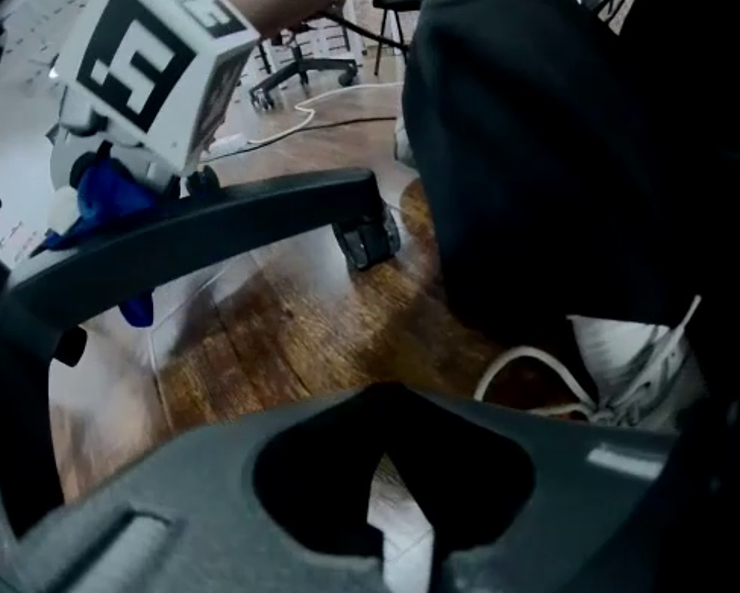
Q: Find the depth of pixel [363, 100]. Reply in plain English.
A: It's 55.6cm away.
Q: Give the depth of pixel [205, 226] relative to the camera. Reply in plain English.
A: Roughly 11.4cm from the viewpoint.
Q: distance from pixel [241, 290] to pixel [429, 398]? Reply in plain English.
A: About 22.5cm.
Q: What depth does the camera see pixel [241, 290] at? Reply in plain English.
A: It's about 23.5cm away.
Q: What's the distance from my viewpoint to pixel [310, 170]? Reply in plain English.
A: It's roughly 35.0cm from the lens.
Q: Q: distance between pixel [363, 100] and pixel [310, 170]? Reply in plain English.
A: Best guess: 44.0cm.
